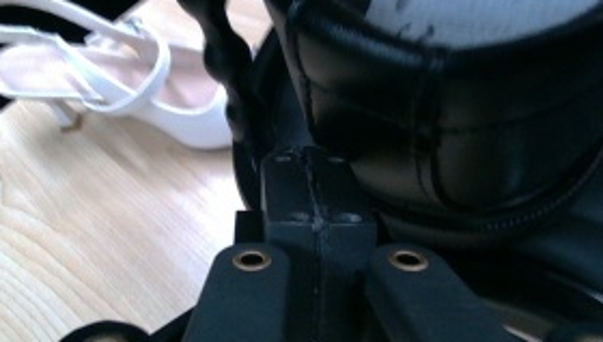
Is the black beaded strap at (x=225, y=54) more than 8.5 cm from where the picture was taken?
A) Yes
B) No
A) Yes
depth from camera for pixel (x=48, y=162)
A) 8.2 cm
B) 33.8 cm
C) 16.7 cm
B) 33.8 cm
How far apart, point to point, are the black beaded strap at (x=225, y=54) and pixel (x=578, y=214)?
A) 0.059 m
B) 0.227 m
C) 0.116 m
C) 0.116 m
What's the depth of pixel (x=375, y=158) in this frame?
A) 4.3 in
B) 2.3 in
A) 4.3 in
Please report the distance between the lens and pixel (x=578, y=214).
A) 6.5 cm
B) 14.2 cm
B) 14.2 cm
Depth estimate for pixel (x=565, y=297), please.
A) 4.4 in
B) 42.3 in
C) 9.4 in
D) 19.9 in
A) 4.4 in
